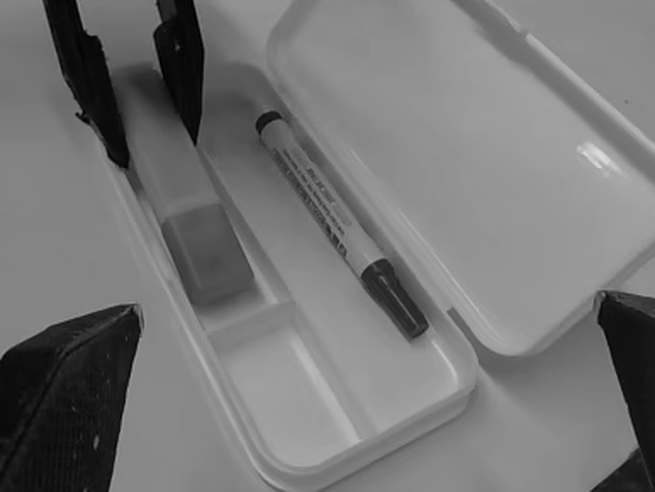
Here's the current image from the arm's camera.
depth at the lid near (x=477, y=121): 258 mm
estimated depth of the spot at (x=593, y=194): 228 mm
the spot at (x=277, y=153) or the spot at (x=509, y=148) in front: the spot at (x=509, y=148)
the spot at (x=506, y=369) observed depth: 256 mm
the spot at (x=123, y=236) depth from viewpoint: 275 mm
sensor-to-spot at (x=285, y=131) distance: 307 mm
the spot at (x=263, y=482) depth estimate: 219 mm
